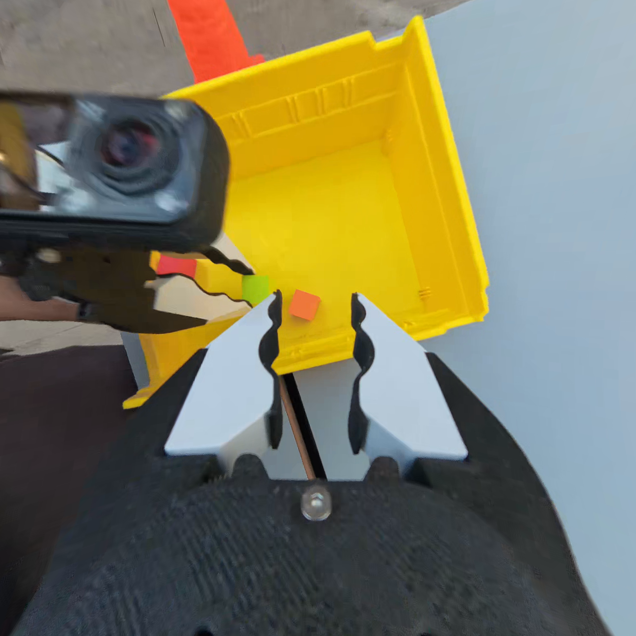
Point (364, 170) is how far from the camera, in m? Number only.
0.28
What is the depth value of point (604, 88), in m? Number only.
0.27
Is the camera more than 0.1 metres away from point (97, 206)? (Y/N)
N
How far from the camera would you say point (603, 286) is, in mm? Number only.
270
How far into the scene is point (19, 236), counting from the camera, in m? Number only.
0.08
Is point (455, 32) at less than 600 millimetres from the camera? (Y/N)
Y
